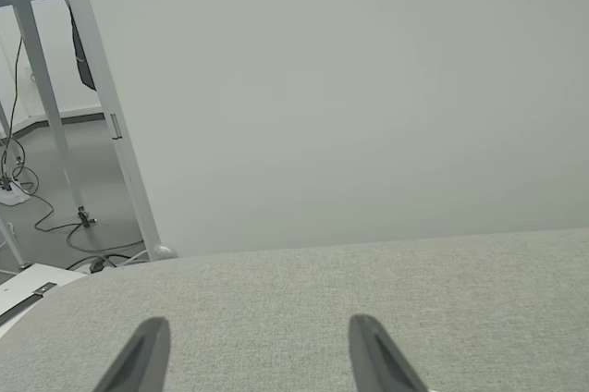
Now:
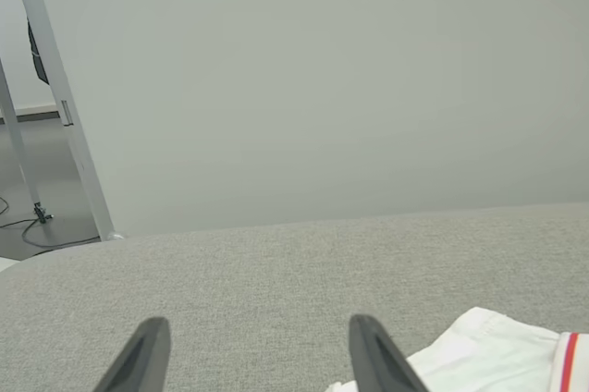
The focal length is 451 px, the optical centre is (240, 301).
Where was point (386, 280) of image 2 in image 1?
[467, 320]
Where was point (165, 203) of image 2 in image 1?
[212, 216]
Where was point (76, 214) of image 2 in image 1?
[119, 217]
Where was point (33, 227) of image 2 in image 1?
[77, 232]
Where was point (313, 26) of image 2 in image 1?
[374, 32]
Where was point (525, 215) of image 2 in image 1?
out of view
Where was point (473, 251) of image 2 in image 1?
[562, 286]
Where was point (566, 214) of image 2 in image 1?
out of view
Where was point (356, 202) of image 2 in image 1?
[413, 214]
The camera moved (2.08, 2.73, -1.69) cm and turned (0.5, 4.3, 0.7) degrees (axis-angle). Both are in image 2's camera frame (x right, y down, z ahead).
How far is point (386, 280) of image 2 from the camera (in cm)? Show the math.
Match in image 1: (467, 320)
Lens distortion: small
Without the rotation = (467, 320) rotated by (-0.5, -4.3, -0.7) degrees = (426, 321)
Parallax in y = 321 − 280 = 41 px
Pixels from centre = 321 − 301 = 20 px
Depth = (focal length × move down − pixels from centre × move ahead) / parallax = (451 × 2.73 − 20 × (-1.69)) / 41 = (1231.23 − (-33.8)) / 41 = 1265.03 / 41 = 30.9 cm
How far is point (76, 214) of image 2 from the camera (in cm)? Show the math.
Match in image 1: (119, 217)
Lens distortion: small
Without the rotation = (119, 217) rotated by (-0.5, -4.3, -0.7) degrees = (81, 221)
Parallax in y = 221 − 214 = 7 px, too small to triangulate
Depth by eye ≈ 140.8 cm
